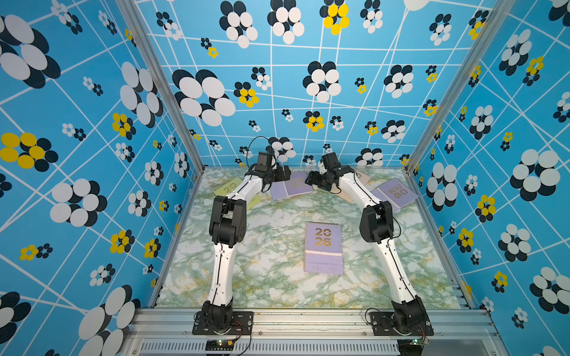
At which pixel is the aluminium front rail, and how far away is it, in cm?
(151, 331), 74.7 cm
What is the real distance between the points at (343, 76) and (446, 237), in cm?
83.0
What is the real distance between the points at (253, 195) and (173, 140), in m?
0.546
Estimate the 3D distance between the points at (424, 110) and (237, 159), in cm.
95.8
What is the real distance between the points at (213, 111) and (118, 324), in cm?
86.4
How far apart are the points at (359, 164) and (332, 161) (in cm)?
41.4
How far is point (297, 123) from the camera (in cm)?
106.1
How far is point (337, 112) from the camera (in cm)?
101.6
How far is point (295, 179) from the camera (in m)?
1.161
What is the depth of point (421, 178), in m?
1.167
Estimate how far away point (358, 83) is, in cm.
91.2
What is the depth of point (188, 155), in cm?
114.7
